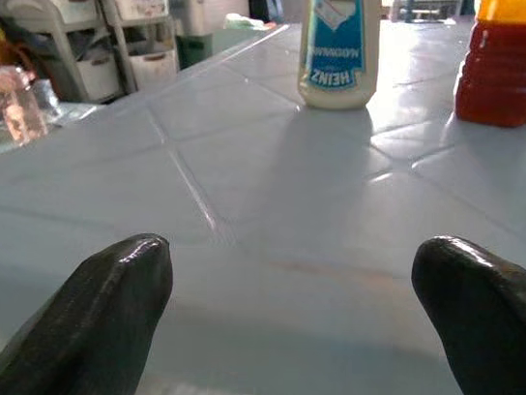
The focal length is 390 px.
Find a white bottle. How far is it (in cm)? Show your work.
Pixel: (338, 50)
Opposite edges: (300, 52), (378, 55)
Apparent size = sqrt((378 - 300)**2 + (55 - 52)**2) = 78 px
Real size ~ 5.5 cm
Depth = focal length * real size / apparent size = 390 * 5.5 / 78 = 27.5 cm
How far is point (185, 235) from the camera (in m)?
0.160
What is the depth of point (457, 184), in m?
0.196
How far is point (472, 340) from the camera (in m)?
0.077
